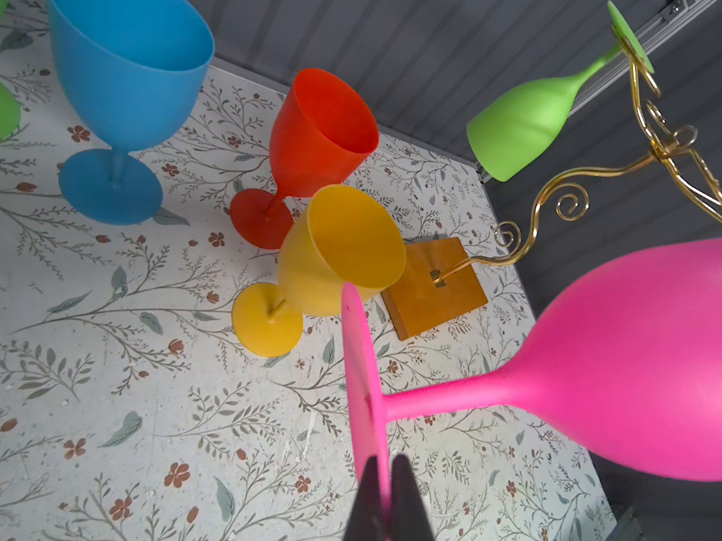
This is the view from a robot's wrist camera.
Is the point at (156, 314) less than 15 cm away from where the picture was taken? No.
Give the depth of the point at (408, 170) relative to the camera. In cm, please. 65.4 cm.
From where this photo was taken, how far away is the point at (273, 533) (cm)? 30.0 cm.
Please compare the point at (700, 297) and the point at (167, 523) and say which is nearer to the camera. The point at (700, 297).
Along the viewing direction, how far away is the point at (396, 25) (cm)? 52.7 cm.
